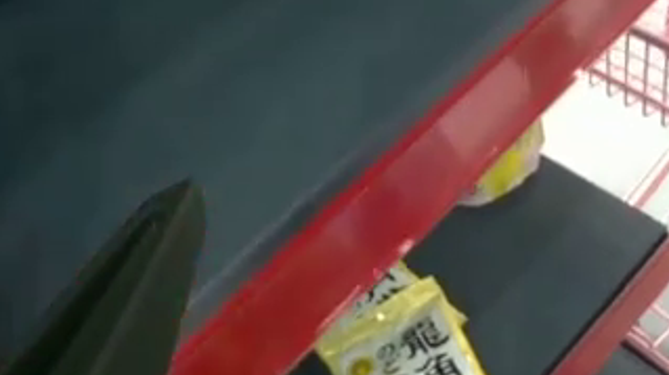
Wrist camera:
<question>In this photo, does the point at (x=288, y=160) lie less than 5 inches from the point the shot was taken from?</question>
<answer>no</answer>
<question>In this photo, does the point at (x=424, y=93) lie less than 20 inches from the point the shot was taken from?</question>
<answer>yes</answer>
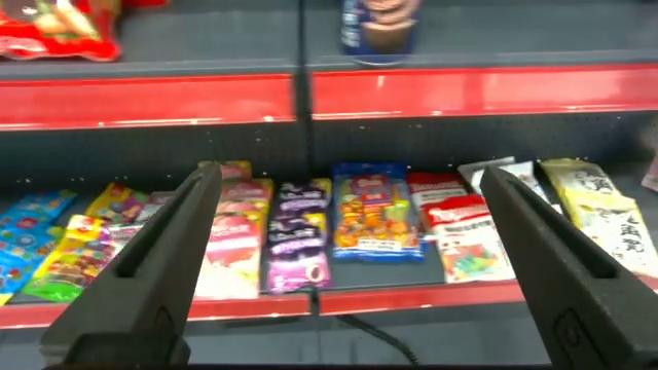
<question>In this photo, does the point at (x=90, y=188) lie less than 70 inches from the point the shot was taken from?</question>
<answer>yes</answer>
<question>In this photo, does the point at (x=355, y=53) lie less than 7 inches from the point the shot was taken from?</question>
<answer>no</answer>
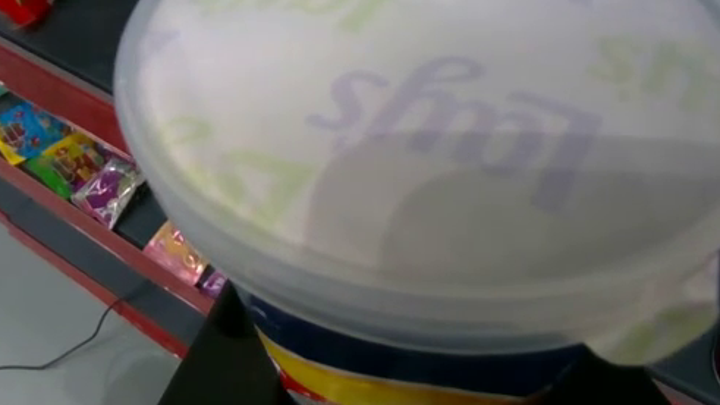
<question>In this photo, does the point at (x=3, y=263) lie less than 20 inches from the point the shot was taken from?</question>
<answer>no</answer>
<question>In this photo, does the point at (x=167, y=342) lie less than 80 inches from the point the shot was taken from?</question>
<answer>yes</answer>
